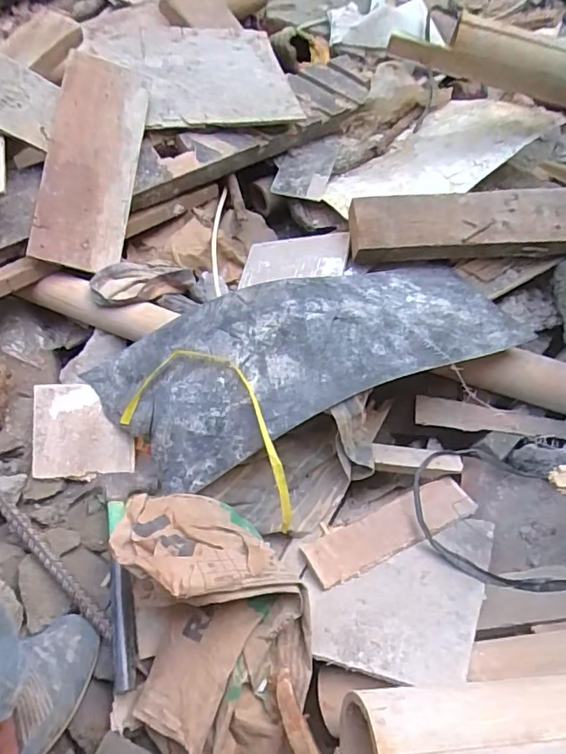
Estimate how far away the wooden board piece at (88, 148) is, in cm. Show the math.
Edges: (110, 61), (70, 268)
Physical size ≈ 30.2 cm
Size in pixels = √((110 − 70)² + (268 − 61)²) = 211 px
Focal length ≈ 540 px
Distance = focal length × physical size / size in pixels = 540 × 30.2 / 211 = 77.3 cm
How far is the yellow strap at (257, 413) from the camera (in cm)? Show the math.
Edges: (125, 407), (292, 519)
Physical size ≈ 23.5 cm
Size in pixels = √((292 − 125)² + (519 − 407)²) = 201 px
Distance = focal length × physical size / size in pixels = 540 × 23.5 / 201 = 63.1 cm
